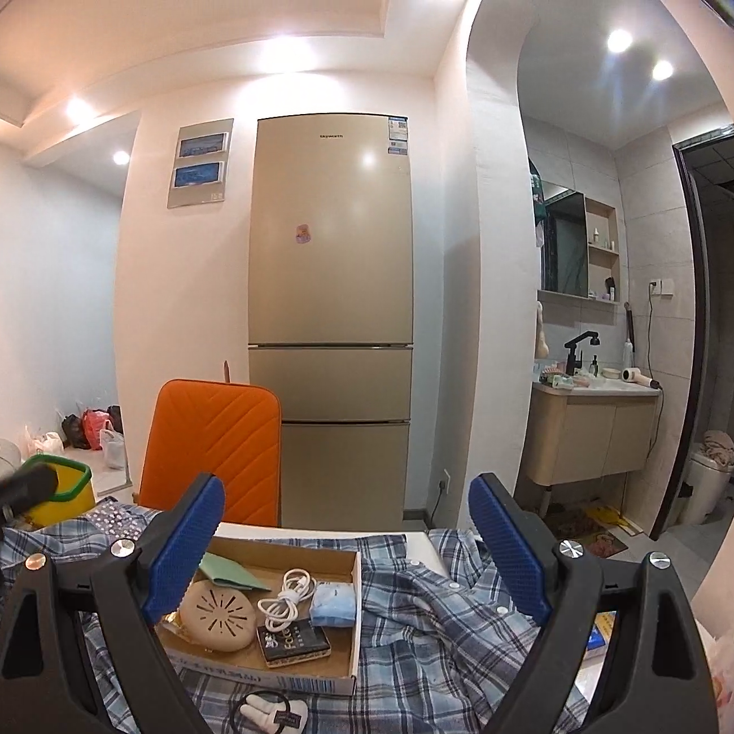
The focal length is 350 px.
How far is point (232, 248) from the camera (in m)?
1.478
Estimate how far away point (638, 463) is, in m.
1.229
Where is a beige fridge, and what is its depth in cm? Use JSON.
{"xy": [330, 217], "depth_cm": 99.0}
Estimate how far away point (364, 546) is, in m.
0.454
